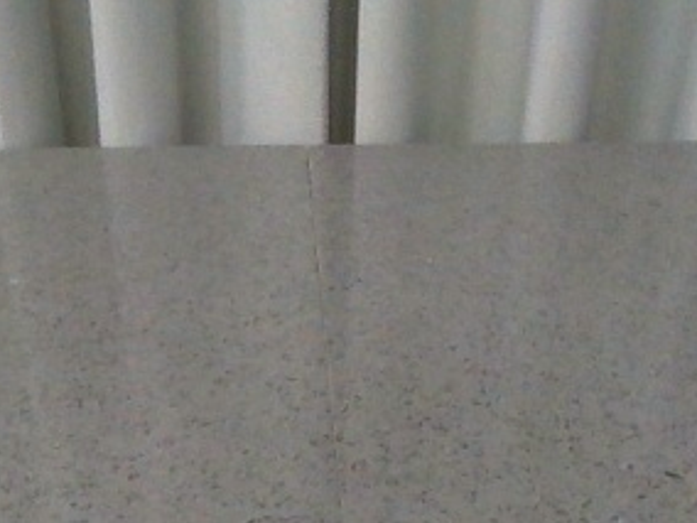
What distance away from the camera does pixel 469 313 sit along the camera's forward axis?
0.467 m

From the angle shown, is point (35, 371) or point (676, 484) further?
point (35, 371)

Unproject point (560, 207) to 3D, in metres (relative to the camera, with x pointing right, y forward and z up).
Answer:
(0.121, 0.584, 0.030)

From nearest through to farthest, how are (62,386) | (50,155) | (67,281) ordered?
(62,386)
(67,281)
(50,155)

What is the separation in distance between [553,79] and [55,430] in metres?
0.435

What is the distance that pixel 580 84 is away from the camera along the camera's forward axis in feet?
2.231

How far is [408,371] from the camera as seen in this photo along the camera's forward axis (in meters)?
0.419

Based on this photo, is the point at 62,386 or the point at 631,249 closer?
the point at 62,386

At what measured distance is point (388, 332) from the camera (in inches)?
17.63

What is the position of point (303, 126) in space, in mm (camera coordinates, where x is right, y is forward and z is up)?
(-32, 679, 92)

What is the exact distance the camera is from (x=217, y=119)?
692mm

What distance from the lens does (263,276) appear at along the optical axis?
1.617 feet

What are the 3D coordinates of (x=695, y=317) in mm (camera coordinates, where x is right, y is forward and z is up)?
(160, 471, -27)

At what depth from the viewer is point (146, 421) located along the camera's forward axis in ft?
1.247

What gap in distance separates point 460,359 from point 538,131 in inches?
11.92

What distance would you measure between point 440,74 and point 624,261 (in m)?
0.223

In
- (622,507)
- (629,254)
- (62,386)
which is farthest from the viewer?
(629,254)

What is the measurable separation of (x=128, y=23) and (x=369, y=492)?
40.7cm

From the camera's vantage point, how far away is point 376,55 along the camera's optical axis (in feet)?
2.164

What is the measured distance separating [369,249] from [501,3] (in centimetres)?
23.2

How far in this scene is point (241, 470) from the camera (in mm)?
356

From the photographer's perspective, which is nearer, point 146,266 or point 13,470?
point 13,470

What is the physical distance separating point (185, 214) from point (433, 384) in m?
0.209
